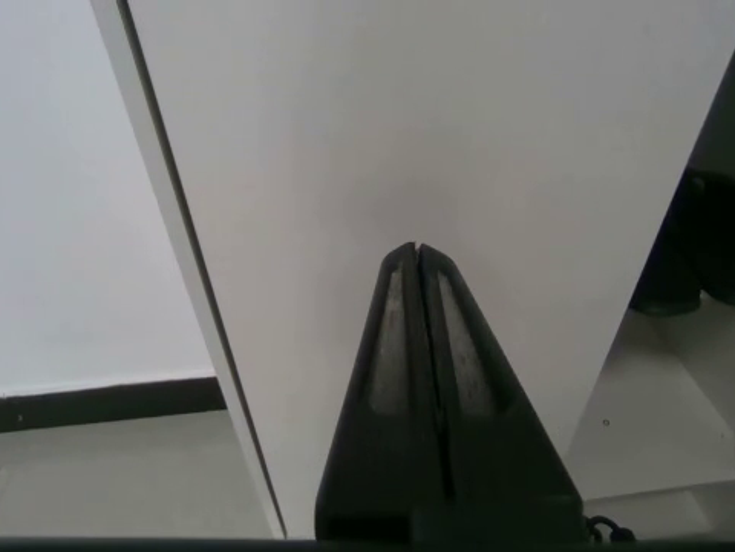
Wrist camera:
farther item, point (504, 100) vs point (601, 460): Point (601, 460)
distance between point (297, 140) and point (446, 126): 61 mm
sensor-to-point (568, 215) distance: 245 mm
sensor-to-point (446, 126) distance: 209 mm
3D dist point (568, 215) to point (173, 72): 185 mm
